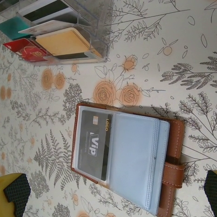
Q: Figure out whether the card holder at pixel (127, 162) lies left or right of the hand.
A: Right, judging by the image.
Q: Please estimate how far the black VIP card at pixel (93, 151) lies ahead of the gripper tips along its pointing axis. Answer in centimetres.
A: 12.7 centimetres from the fingertips.
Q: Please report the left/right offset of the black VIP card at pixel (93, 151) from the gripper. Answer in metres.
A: Estimate: 0.028 metres left.
